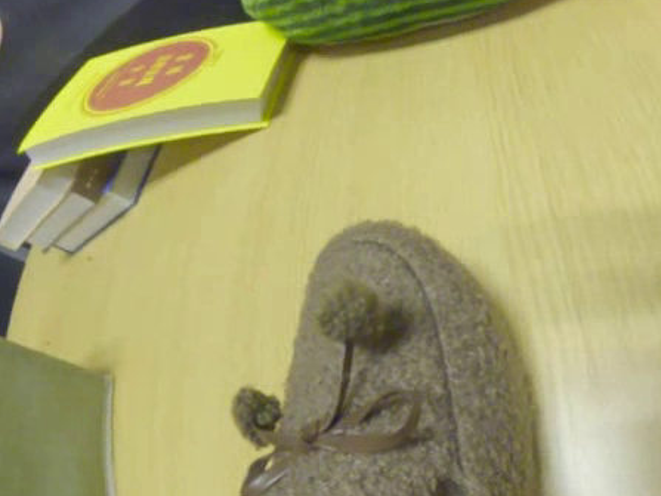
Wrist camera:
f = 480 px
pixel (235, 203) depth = 38.5 cm
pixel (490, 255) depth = 21.6 cm
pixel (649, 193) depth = 18.7 cm
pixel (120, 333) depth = 40.9 cm
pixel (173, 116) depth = 41.7 cm
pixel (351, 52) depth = 44.2 cm
